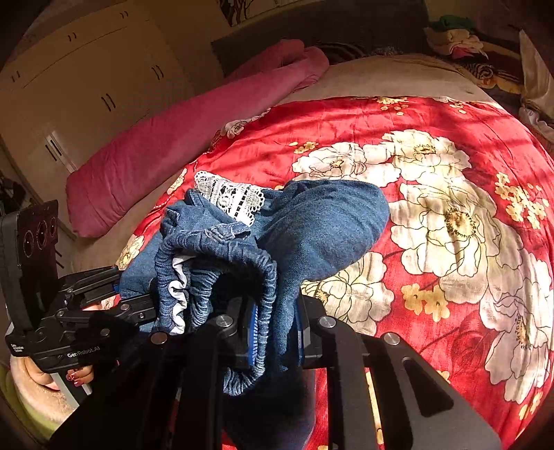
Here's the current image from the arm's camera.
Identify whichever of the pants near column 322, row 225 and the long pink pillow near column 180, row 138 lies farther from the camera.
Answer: long pink pillow
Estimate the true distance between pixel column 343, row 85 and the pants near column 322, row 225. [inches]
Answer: 31.0
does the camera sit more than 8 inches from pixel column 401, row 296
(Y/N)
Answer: N
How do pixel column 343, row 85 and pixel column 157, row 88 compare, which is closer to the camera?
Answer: pixel column 343, row 85
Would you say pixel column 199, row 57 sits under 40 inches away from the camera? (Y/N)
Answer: N
